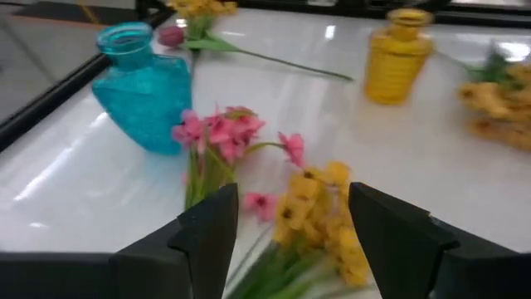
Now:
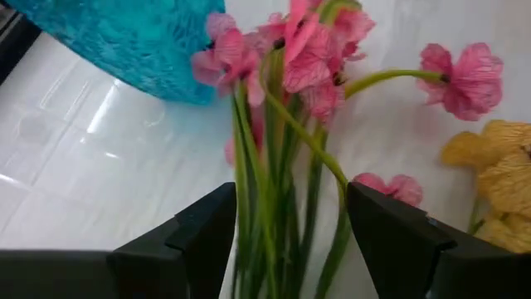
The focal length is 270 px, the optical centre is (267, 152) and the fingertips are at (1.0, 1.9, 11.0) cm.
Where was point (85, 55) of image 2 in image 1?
[116, 119]
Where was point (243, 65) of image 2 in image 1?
[197, 133]
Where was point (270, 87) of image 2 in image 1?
[209, 145]
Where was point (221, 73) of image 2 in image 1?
[185, 136]
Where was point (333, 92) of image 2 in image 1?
[236, 149]
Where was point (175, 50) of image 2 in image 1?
[165, 123]
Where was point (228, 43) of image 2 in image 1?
[191, 123]
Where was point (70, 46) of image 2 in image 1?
[109, 115]
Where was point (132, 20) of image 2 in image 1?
[150, 108]
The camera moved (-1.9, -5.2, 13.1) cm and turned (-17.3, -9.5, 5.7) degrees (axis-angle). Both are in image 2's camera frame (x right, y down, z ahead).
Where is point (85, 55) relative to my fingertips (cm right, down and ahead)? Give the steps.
Same point in image 1: (116, 119)
Lens distortion: small
With the camera's turn undone = (116, 119) rotated by (17.3, 9.5, -5.7) degrees = (155, 50)
Shift in x = 155 - 85 = 70 px
Pixels from centre = 155 - 267 = -112 px
Depth = (focal length * move right - pixels from centre * move ahead) / shift = (270 * (-1.9) - (-112) * 13.1) / 70 = (-513 - (-1467.2)) / 70 = 954.2 / 70 = 13.6 cm
Right of the camera: about -9.3 cm
Down from the camera: about -5.0 cm
Offset = (right, down, depth) - fingertips = (-9.3, -5.0, 13.6) - (1.0, 1.9, 11.0) = (-10.3, -6.9, 2.6) cm
If I closed now, would that point be between the fingertips? no
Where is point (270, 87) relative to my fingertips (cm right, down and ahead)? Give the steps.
Same point in image 1: (209, 145)
Lens distortion: small
With the camera's turn undone = (209, 145) rotated by (17.3, 9.5, -5.7) degrees = (249, 65)
Shift in y = 65 - 87 = -22 px
Pixels from centre = 65 - 152 = -87 px
Depth = (focal length * move down - pixels from centre * move ahead) / shift = (270 * (-5.2) - (-87) * 13.1) / (-22) = (-1404 - (-1139.7)) / (-22) = -264.3 / (-22) = 12.0 cm
Right of the camera = (x - centre x) * depth / focal length = (270 - 267) * 12.0 / 270 = 0.1 cm
Down from the camera = (y - centre y) * depth / focal length = (87 - 152) * 12.0 / 270 = -2.9 cm
Offset = (right, down, depth) - fingertips = (0.1, -2.9, 12.0) - (1.0, 1.9, 11.0) = (-0.9, -4.8, 1.0) cm
If I closed now, would that point be between the fingertips? no
